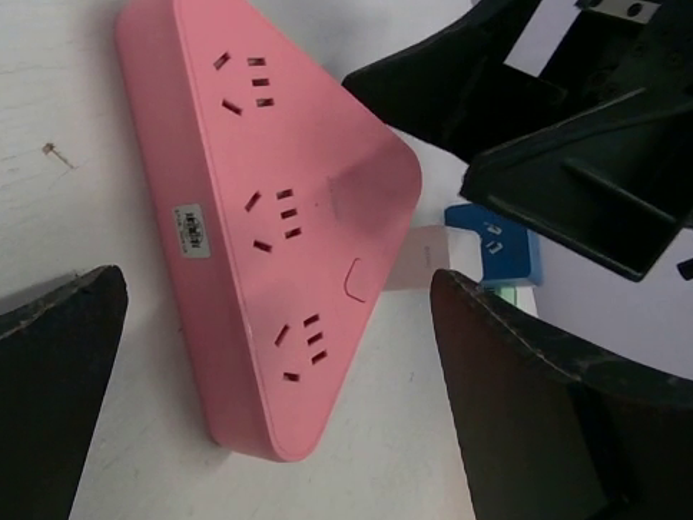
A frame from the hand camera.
Gripper yanks the blue cube socket sideways, camera view: which way does it go, right or left?
=> left
Someone faces the lens and wants the pink triangular socket block located at 285,191. Starting from the blue cube socket, which way should they reach, their left or right?
=> right
To stretch a string straight from the camera to one object, which needs the longer string, the pink triangular socket block located at 285,191 or the blue cube socket?
=> the blue cube socket
If the camera's view of one object were obstructed by the other after lining them up, which would be doing the obstructing, the blue cube socket or the pink triangular socket block located at 285,191?
=> the pink triangular socket block
